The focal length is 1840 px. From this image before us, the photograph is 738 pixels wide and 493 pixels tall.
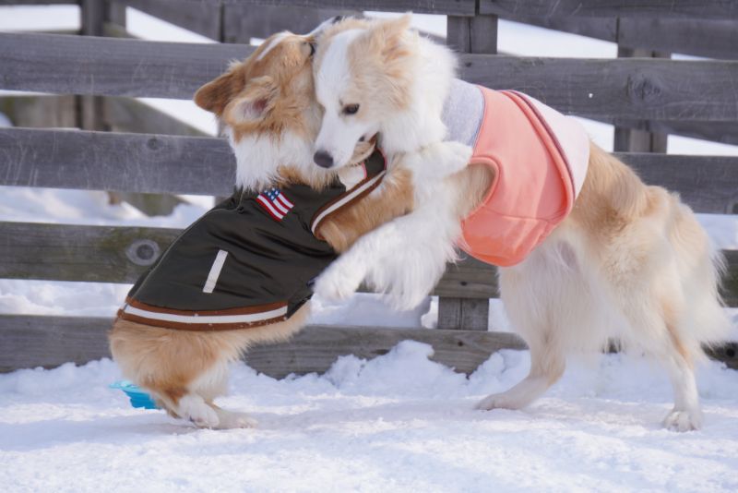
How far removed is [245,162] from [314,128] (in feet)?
0.77

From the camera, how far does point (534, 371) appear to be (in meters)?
6.68

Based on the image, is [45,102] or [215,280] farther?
[45,102]

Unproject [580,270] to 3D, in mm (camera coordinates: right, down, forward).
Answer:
(728, 84, 6328)

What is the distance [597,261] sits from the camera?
239 inches

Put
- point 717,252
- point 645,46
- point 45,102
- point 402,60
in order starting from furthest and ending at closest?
point 45,102, point 645,46, point 717,252, point 402,60

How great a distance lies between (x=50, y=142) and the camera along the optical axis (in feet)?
24.3

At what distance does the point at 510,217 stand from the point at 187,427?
1.26m

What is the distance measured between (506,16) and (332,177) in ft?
7.76

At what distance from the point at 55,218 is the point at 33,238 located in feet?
15.3

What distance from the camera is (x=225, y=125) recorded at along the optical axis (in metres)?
5.58

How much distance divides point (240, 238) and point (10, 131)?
2.23 metres

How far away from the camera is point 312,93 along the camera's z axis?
536 centimetres

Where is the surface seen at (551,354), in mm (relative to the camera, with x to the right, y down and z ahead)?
(664, 391, 6703)

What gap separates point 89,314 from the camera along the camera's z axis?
8320mm

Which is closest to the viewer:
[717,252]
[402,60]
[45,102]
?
[402,60]

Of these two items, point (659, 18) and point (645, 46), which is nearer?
point (659, 18)

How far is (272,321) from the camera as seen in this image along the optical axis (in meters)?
5.64

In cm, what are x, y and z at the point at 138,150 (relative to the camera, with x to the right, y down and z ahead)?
(-93, -39, 747)

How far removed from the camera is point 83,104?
1462cm

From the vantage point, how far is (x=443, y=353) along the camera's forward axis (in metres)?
7.63

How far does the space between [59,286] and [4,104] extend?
5719 mm
